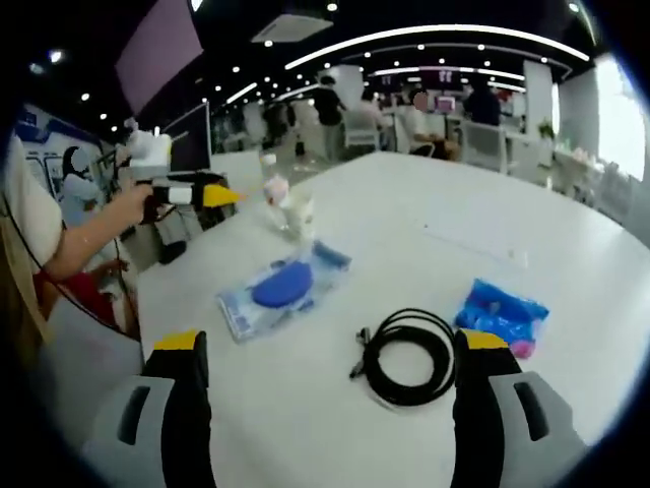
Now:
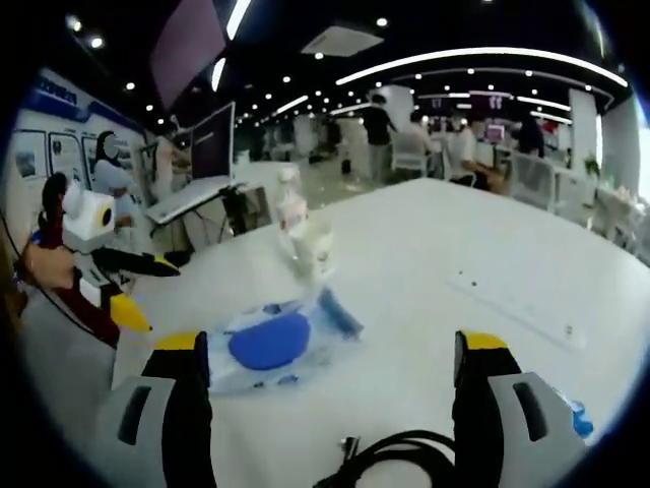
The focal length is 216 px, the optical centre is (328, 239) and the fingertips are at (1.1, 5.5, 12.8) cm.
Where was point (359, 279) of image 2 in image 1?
[338, 233]
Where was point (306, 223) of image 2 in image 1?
[289, 196]
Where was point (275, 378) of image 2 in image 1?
[297, 305]
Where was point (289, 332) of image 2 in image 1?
[298, 274]
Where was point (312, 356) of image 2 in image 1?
[318, 285]
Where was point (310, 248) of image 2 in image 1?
[298, 214]
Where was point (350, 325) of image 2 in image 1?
[342, 260]
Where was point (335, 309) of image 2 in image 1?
[327, 253]
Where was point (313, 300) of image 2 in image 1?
[307, 251]
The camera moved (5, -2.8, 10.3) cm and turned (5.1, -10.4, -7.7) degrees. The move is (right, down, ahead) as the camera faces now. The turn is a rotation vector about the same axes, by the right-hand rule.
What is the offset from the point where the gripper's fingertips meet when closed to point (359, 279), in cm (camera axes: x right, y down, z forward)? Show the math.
Same point in image 1: (338, 233)
Lens distortion: small
Without the rotation = (338, 233) rotated by (-5.1, 10.4, 7.7) degrees = (377, 256)
Disparity in y = 256 - 279 = -23 px
Pixels from centre = 256 - 239 = 17 px
Depth = (focal length * move down - pixels from centre * move ahead) / disparity = (216 * (-2.8) - 17 * 10.3) / (-23) = (-604.8 - 175.1) / (-23) = -779.9 / (-23) = 33.9 cm
Right of the camera = (x - centre x) * depth / focal length = (359 - 328) * 33.9 / 216 = 4.9 cm
Down from the camera = (y - centre y) * depth / focal length = (279 - 239) * 33.9 / 216 = 6.3 cm
Offset = (right, down, depth) - fingertips = (4.9, 6.3, 33.9) - (1.1, 5.5, 12.8) = (3.8, 0.8, 21.1) cm
Would the fingertips close on that exact spot? no
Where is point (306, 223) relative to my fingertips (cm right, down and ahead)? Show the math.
Same point in image 1: (289, 196)
Lens distortion: small
Without the rotation = (289, 196) rotated by (-5.1, 10.4, 7.7) degrees = (333, 214)
Disparity in x = 333 - 306 = 27 px
Pixels from centre = 333 - 328 = 5 px
Depth = (focal length * move right - pixels from centre * move ahead) / disparity = (216 * 5 - 5 * 10.3) / 27 = (1080 - 51.5) / 27 = 1028.5 / 27 = 38.1 cm
Right of the camera = (x - centre x) * depth / focal length = (306 - 328) * 38.1 / 216 = -3.9 cm
Down from the camera = (y - centre y) * depth / focal length = (223 - 239) * 38.1 / 216 = -2.8 cm
Offset = (right, down, depth) - fingertips = (-3.9, -2.8, 38.1) - (1.1, 5.5, 12.8) = (-5.0, -8.3, 25.3) cm
Would the fingertips close on that exact spot? no
